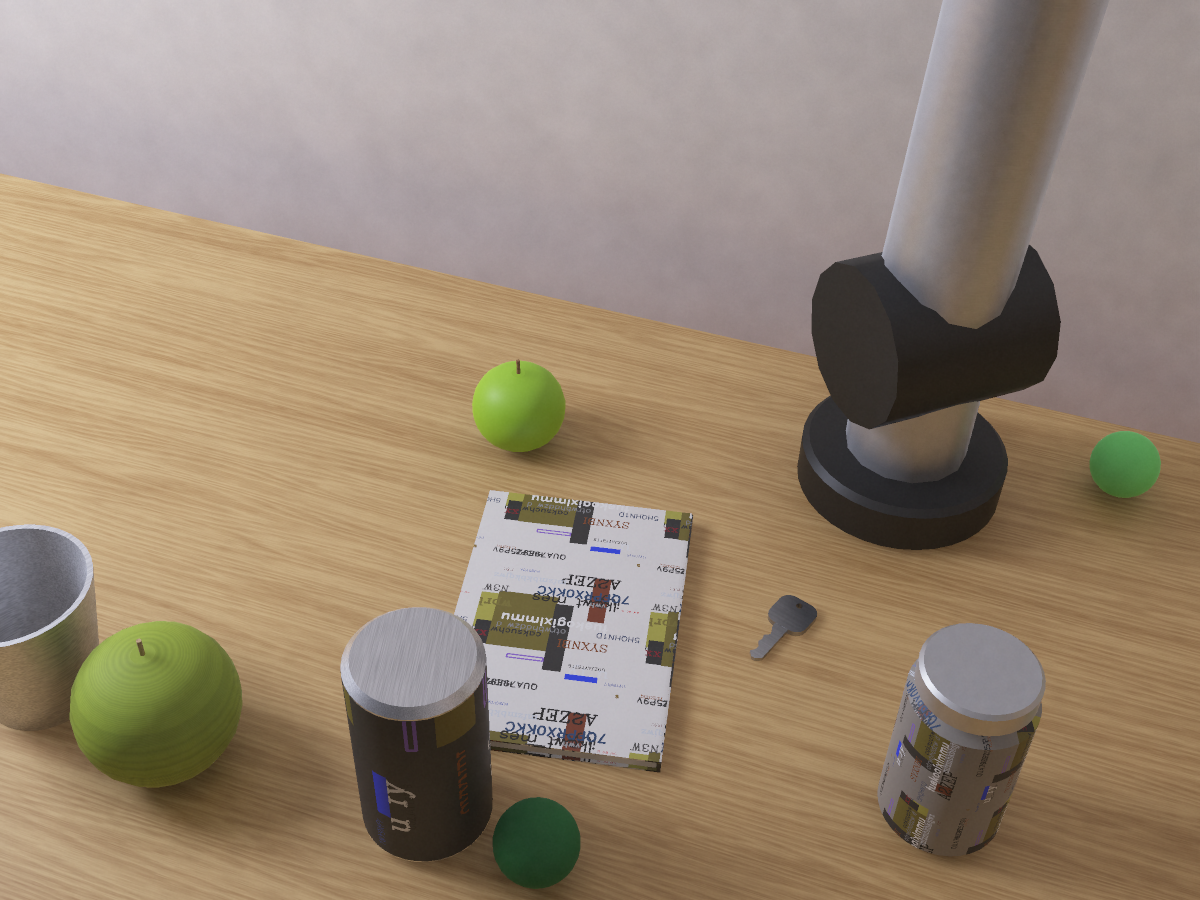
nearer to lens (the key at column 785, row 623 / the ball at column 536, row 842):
the ball
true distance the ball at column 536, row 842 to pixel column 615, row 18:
60.6 cm
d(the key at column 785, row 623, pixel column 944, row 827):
16.6 cm
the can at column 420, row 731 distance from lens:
62.0 cm
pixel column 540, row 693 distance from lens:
76.2 cm
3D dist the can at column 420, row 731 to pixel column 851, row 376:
34.6 cm
